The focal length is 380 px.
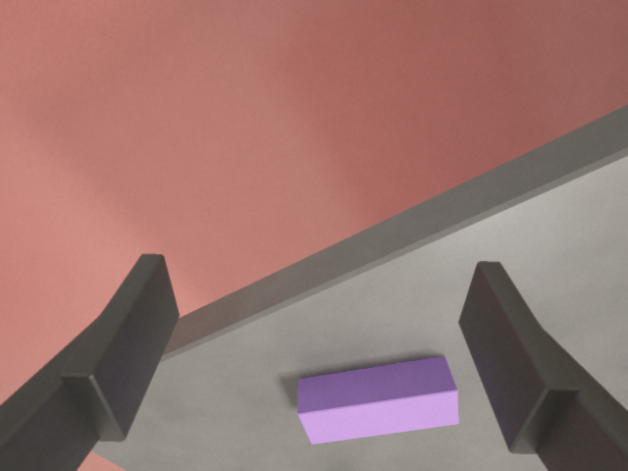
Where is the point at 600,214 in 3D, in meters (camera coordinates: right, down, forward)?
(0.113, -0.008, 0.149)

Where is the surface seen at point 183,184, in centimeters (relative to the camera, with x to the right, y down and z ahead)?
(-32.4, -12.6, 93.5)

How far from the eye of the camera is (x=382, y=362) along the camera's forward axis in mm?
196

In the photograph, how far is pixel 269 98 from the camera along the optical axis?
0.824 meters

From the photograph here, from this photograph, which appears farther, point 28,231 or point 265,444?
point 28,231

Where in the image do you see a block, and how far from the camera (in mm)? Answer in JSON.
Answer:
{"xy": [378, 400], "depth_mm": 182}

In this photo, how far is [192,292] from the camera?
1.131 m

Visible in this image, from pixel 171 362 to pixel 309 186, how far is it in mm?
775

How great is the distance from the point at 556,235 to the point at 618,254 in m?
0.032

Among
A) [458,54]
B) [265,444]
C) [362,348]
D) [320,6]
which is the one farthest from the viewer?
[458,54]

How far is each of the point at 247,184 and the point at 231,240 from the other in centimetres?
17.9

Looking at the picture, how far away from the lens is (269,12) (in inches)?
28.93

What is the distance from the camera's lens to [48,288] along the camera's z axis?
1114 millimetres

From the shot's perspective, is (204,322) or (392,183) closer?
(204,322)

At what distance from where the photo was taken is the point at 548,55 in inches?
30.91

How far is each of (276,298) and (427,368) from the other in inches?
3.33

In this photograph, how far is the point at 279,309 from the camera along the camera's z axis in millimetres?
175

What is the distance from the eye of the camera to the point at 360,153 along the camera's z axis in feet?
2.943
